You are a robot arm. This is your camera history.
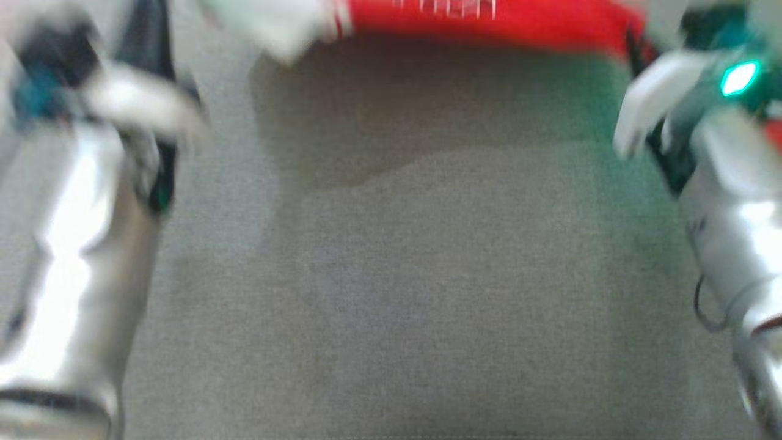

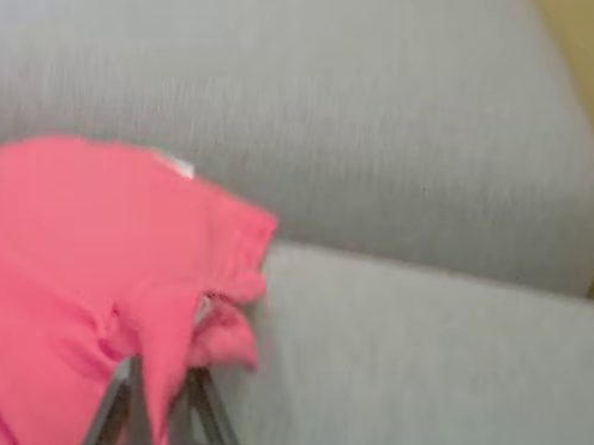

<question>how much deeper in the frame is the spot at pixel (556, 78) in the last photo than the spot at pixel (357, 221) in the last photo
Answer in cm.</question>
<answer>Approx. 12.5 cm</answer>
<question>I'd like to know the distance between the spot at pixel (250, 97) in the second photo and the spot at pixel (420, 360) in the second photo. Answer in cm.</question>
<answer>Approx. 23.4 cm</answer>
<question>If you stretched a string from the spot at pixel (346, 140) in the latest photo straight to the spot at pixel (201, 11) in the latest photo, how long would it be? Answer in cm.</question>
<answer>Approx. 16.0 cm</answer>
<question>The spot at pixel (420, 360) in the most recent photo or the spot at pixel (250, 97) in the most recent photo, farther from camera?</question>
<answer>The spot at pixel (250, 97) in the most recent photo</answer>
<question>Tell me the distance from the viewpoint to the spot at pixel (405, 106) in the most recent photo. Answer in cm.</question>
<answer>Approx. 44.3 cm</answer>
